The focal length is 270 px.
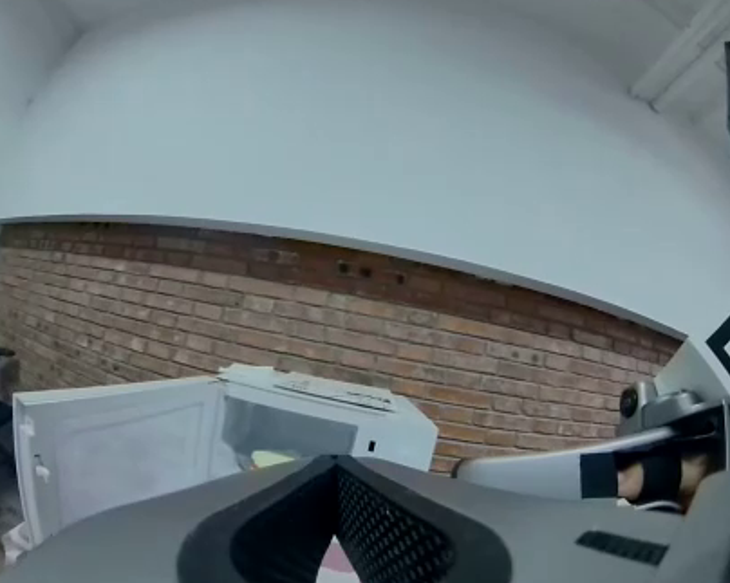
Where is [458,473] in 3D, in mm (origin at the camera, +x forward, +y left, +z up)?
(121, -51, -93)

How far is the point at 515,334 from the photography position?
90.1cm

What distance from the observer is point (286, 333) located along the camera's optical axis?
0.856m

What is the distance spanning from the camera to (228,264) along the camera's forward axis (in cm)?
89.0

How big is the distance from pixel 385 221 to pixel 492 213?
33.8 centimetres

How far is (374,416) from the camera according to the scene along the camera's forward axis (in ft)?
1.558

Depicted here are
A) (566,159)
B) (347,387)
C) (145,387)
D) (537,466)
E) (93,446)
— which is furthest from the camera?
(566,159)

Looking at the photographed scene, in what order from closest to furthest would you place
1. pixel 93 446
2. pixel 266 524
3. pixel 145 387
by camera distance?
pixel 266 524, pixel 93 446, pixel 145 387

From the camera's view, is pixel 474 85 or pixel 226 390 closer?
pixel 226 390

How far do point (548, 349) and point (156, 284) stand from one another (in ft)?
4.846

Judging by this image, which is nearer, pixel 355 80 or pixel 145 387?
pixel 145 387

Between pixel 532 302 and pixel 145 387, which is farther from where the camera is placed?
pixel 532 302

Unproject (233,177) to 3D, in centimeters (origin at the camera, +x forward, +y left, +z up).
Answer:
(80.4, 41.8, 38.3)

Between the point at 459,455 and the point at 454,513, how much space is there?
37.33 inches

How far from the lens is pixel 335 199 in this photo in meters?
0.802

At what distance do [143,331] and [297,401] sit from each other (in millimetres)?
789

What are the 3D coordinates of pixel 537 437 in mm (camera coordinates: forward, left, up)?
(836, -641, -511)

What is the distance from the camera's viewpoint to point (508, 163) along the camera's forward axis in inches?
33.36

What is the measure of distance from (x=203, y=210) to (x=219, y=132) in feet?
1.050

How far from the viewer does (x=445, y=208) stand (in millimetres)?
812

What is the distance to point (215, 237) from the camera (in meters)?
0.906

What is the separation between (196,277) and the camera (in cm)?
87.4

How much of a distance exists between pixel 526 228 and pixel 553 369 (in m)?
0.512
